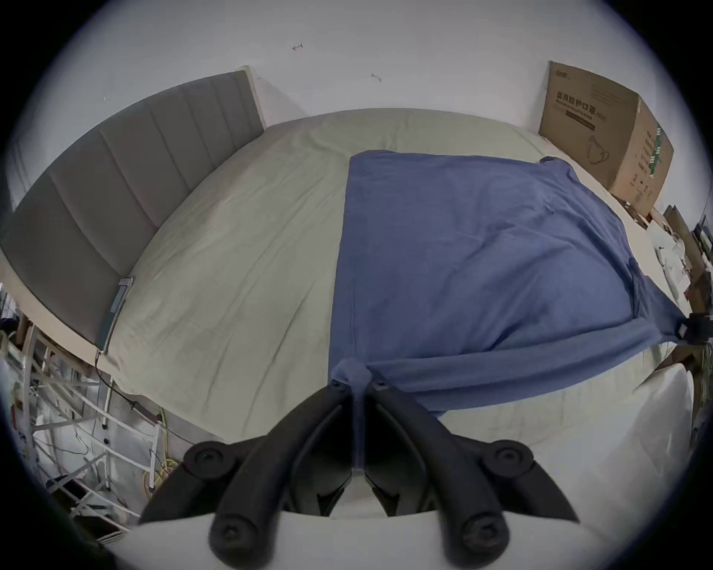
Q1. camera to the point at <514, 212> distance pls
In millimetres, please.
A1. The point at <514, 212> sits about 241 millimetres away.

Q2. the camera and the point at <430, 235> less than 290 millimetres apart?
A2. yes

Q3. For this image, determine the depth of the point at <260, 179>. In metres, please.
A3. About 0.384 metres from the camera.

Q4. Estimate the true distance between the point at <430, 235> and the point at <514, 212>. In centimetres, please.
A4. The distance is about 15.4 centimetres.

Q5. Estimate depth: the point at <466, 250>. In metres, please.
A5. Around 0.210 metres.

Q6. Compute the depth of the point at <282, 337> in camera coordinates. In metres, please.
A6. 0.179 metres.

